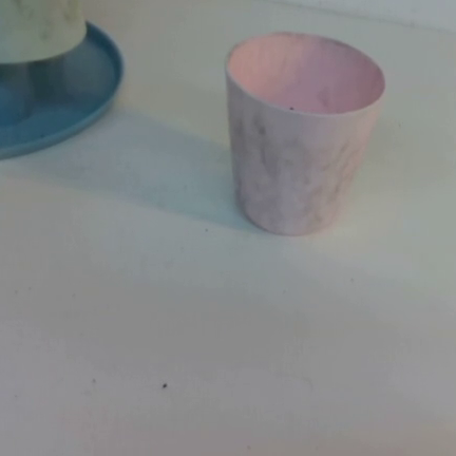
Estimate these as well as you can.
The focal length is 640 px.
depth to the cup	27.9 cm.
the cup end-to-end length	10.3 cm.
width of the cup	6.8 cm.
